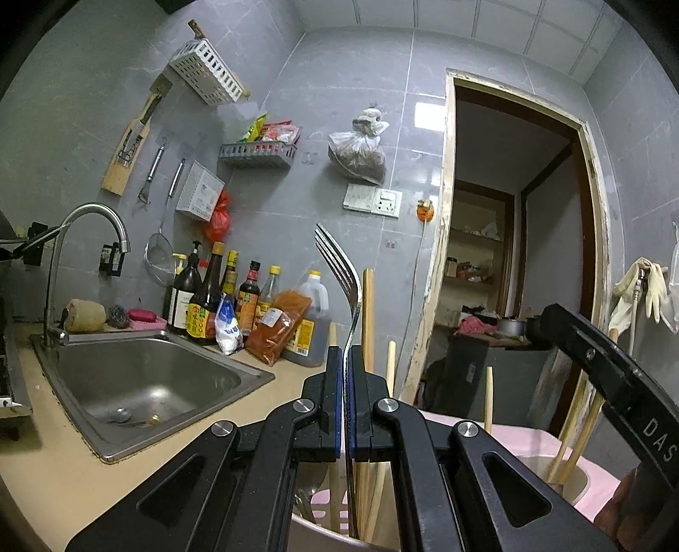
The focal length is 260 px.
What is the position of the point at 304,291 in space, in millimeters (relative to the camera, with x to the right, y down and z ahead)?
(-99, 12, 694)

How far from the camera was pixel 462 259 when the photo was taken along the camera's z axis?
6.442 ft

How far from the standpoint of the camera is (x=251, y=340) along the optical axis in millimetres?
640

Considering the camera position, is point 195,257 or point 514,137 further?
point 514,137

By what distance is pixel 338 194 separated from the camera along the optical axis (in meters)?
0.777

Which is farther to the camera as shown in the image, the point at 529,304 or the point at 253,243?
the point at 529,304

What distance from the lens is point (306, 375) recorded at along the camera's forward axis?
0.582 m

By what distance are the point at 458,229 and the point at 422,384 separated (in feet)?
4.036

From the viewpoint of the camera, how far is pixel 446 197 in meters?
0.731

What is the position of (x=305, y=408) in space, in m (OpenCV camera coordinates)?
(-0.012, 0.040, 0.078)

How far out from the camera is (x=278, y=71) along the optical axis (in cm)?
86.9

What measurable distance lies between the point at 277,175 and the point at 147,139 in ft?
1.529

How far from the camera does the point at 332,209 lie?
0.776 meters

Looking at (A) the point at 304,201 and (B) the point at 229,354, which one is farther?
(A) the point at 304,201

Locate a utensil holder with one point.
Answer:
(323, 531)

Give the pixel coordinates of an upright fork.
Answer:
[345,280]

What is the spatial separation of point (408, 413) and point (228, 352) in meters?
0.598

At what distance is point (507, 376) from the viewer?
95.6 cm

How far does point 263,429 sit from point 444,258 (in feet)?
2.507
